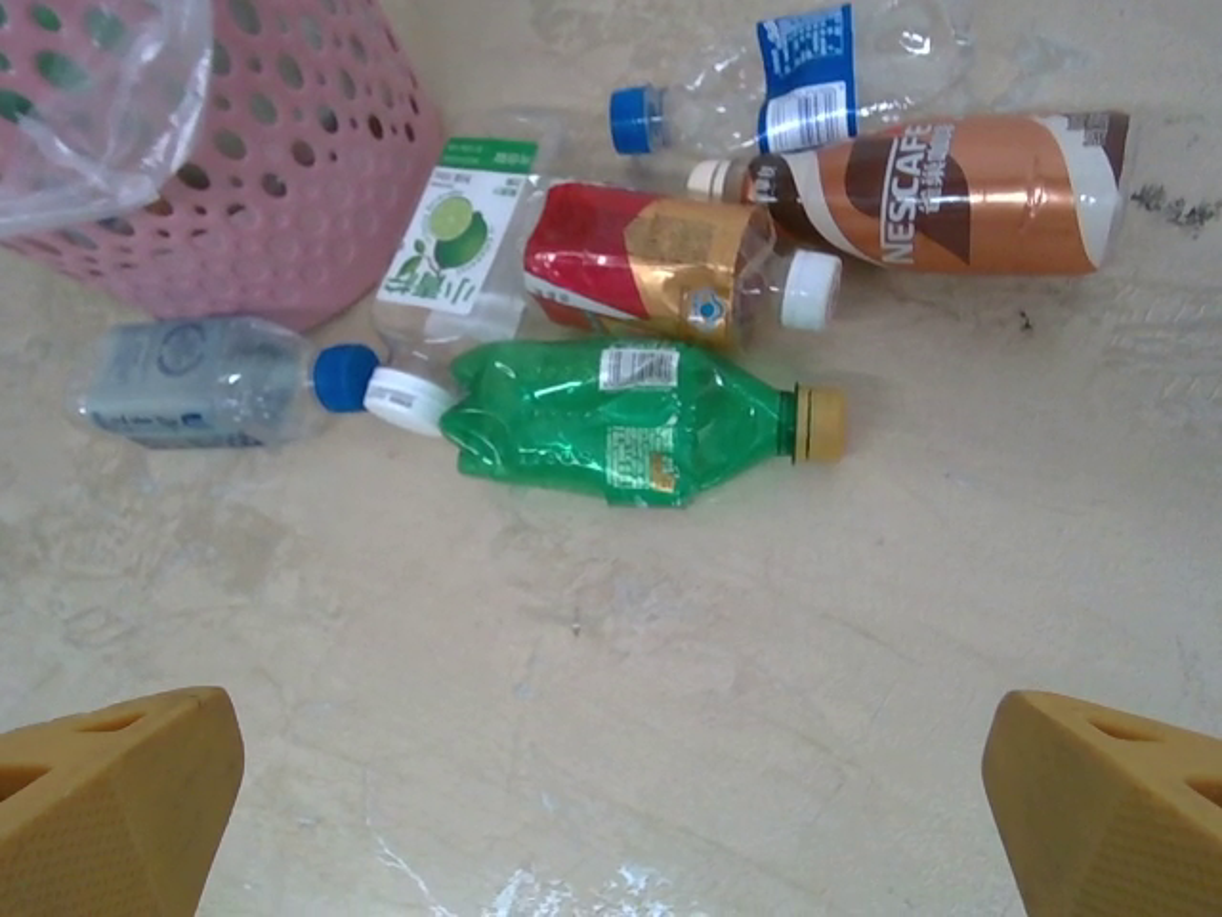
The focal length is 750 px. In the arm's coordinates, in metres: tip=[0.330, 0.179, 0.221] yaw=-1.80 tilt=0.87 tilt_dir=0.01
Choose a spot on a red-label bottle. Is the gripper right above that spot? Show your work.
Red-label bottle: pixel (650, 258)
Spot straight below the gripper: (764, 740)
Gap right in the image: about -0.026 m
Gap up in the image: about 0.175 m
Image right, in the arm's axes = (cos(yaw), sin(yaw)) = (cos(-1.80), sin(-1.80)) = (-0.227, -0.974)
Image up, in the arm's axes = (-sin(yaw), cos(yaw)) = (0.974, -0.227)
Move = gap right * image right + gap up * image up = -0.026 * (-0.227, -0.974) + 0.175 * (0.974, -0.227) = (0.176, -0.014) m
New position = tip + move = (0.330, 0.179) + (0.176, -0.014) = (0.506, 0.165) m
Length of the move = sqrt(0.176^2 + (-0.014)^2) = 0.177 m
Lined up (within 0.02 m)? 0.177 >= 0.02, so no
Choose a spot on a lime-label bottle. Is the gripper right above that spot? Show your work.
Lime-label bottle: pixel (449, 237)
Spot straight below the gripper: (764, 740)
Gap right in the image: about -0.124 m
Gap up in the image: about 0.216 m
Image right, in the arm's axes = (cos(yaw), sin(yaw)) = (cos(-1.80), sin(-1.80)) = (-0.227, -0.974)
Image up, in the arm's axes = (-sin(yaw), cos(yaw)) = (0.974, -0.227)
Move = gap right * image right + gap up * image up = -0.124 * (-0.227, -0.974) + 0.216 * (0.974, -0.227) = (0.239, 0.072) m
New position = tip + move = (0.330, 0.179) + (0.239, 0.072) = (0.569, 0.251) m
Length of the move = sqrt(0.239^2 + 0.072^2) = 0.250 m
Lined up (within 0.02 m)? 0.250 >= 0.02, so no
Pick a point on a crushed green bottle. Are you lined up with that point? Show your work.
Crushed green bottle: pixel (611, 426)
Spot straight below the gripper: (764, 740)
Gap right in the image: about -0.049 m
Gap up in the image: about 0.117 m
Image right, in the arm's axes = (cos(yaw), sin(yaw)) = (cos(-1.80), sin(-1.80)) = (-0.227, -0.974)
Image up, in the arm's axes = (-sin(yaw), cos(yaw)) = (0.974, -0.227)
Move = gap right * image right + gap up * image up = -0.049 * (-0.227, -0.974) + 0.117 * (0.974, -0.227) = (0.125, 0.021) m
New position = tip + move = (0.330, 0.179) + (0.125, 0.021) = (0.455, 0.200) m
Length of the move = sqrt(0.125^2 + 0.021^2) = 0.127 m
Lined up (within 0.02 m)? 0.127 >= 0.02, so no
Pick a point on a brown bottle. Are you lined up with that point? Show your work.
Brown bottle: pixel (936, 191)
Spot straight below the gripper: (764, 740)
Gap right in the image: about 0.079 m
Gap up in the image: about 0.184 m
Image right, in the arm's axes = (cos(yaw), sin(yaw)) = (cos(-1.80), sin(-1.80)) = (-0.227, -0.974)
Image up, in the arm's axes = (-sin(yaw), cos(yaw)) = (0.974, -0.227)
Move = gap right * image right + gap up * image up = 0.079 * (-0.227, -0.974) + 0.184 * (0.974, -0.227) = (0.161, -0.119) m
New position = tip + move = (0.330, 0.179) + (0.161, -0.119) = (0.491, 0.060) m
Length of the move = sqrt(0.161^2 + (-0.119)^2) = 0.200 m
Lined up (within 0.02 m)? 0.200 >= 0.02, so no
